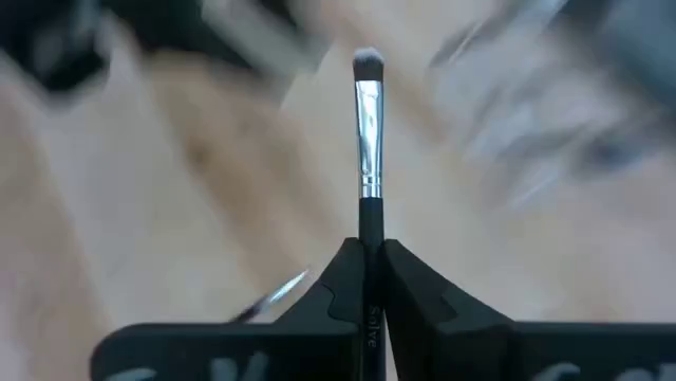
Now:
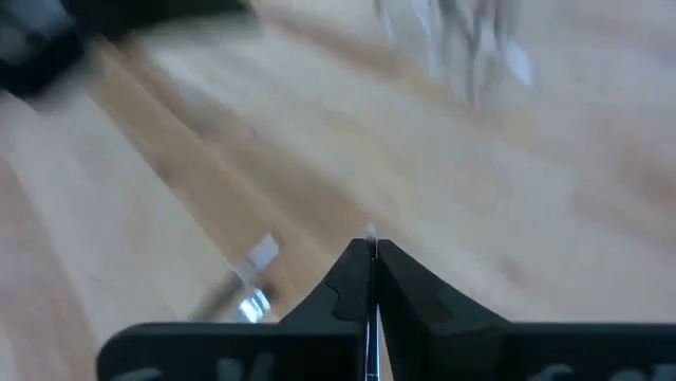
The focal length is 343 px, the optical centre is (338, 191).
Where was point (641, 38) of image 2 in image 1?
[632, 194]
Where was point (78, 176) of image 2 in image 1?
[93, 116]
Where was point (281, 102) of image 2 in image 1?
[331, 122]
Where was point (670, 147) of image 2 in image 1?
[621, 298]
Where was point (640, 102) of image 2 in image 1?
[614, 251]
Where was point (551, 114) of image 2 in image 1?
[552, 236]
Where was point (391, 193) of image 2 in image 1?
hidden
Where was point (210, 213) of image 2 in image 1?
[242, 219]
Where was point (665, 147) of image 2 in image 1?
[618, 297]
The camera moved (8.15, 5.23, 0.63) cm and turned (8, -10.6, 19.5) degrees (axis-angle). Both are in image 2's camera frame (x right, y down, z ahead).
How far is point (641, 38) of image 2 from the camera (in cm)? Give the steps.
In image 1: (632, 194)
Lens distortion: small
Without the rotation = (632, 194) rotated by (-8, 10.6, -19.5) degrees = (747, 117)
Shift in x = 747 - 641 = 106 px
Pixels from centre = 747 - 338 = 409 px
Depth = (focal length * move right - pixels from centre * move ahead) / shift = (343 * 8.15 - 409 * 0.63) / 106 = (2795.45 - 257.67) / 106 = 2537.78 / 106 = 23.9 cm
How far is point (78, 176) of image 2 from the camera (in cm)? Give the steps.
In image 1: (93, 116)
Lens distortion: small
Without the rotation = (93, 116) rotated by (-8, 10.6, -19.5) degrees = (177, 236)
Shift in x = 177 - 78 = 99 px
Pixels from centre = 177 - 338 = -161 px
Depth = (focal length * move right - pixels from centre * move ahead) / shift = (343 * 8.15 - (-161) * 0.63) / 99 = (2795.45 - (-101.43)) / 99 = 2896.88 / 99 = 29.3 cm
